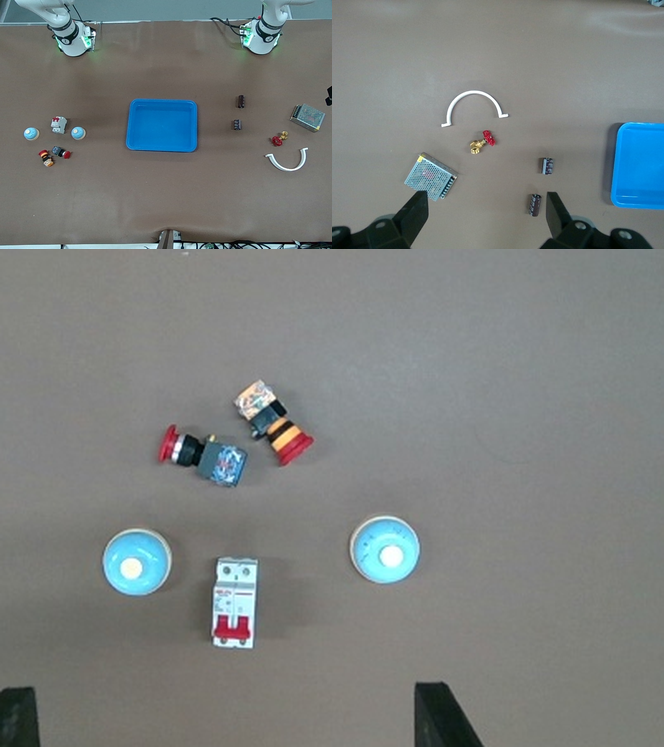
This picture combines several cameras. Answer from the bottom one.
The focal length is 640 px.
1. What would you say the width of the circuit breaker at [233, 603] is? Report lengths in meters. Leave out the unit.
0.037
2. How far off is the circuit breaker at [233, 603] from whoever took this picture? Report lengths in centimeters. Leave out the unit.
55.3
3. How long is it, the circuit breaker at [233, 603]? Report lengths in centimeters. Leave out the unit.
7.8
